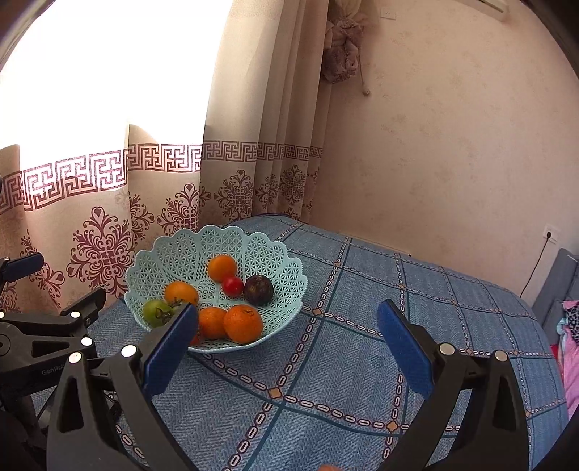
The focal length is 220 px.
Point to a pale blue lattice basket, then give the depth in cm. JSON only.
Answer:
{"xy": [181, 250], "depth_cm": 30.2}

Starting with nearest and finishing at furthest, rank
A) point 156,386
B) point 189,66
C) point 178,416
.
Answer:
point 156,386, point 178,416, point 189,66

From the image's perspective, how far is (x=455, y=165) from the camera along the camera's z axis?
814 millimetres

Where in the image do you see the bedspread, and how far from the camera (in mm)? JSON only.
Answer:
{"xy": [431, 311], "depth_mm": 303}

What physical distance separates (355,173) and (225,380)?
3.439 feet

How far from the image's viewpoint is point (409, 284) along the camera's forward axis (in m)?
0.37

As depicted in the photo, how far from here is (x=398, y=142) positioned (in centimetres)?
89.9

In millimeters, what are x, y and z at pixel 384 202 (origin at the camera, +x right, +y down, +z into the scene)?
(480, -180, 1025)

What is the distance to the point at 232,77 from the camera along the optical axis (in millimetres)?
415

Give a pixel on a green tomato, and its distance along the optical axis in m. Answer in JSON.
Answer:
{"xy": [156, 312], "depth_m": 0.177}

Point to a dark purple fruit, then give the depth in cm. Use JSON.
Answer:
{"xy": [258, 288], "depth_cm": 26.4}

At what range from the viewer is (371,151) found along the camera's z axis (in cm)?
96.5

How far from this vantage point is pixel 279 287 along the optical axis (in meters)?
0.28

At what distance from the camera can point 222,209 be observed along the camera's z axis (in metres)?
0.56

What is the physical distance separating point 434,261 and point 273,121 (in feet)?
3.39

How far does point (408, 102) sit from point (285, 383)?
1.17m

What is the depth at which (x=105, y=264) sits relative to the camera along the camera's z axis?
0.24 meters

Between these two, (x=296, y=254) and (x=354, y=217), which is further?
(x=354, y=217)

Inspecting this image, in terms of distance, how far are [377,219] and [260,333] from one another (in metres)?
1.01

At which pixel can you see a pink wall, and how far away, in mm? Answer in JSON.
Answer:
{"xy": [452, 145], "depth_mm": 789}

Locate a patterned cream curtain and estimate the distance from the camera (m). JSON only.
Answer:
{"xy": [108, 203], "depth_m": 0.217}

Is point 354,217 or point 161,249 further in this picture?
point 354,217

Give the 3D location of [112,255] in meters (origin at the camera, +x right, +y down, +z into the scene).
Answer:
(-0.247, 0.023, 0.242)
